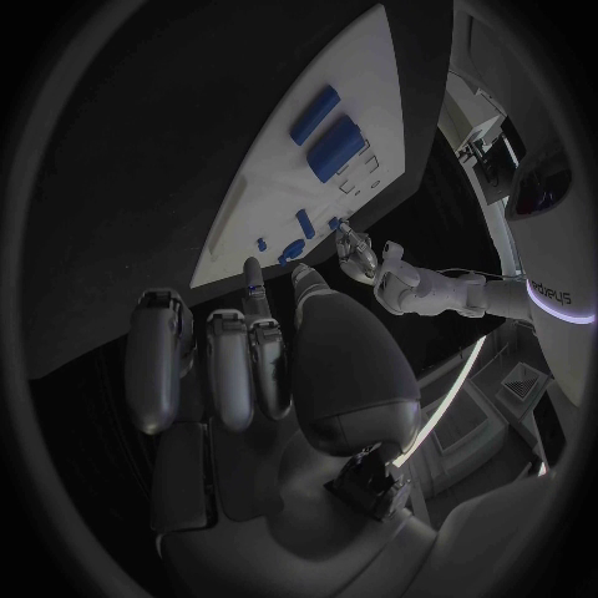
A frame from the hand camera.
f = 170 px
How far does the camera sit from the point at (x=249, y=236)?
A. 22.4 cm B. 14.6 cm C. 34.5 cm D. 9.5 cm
A. 22.4 cm
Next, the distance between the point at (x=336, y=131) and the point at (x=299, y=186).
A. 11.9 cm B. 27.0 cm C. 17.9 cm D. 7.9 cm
D. 7.9 cm
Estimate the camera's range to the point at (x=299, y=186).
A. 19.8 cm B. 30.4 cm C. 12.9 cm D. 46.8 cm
A. 19.8 cm
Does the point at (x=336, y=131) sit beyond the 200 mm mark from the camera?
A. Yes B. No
B. No
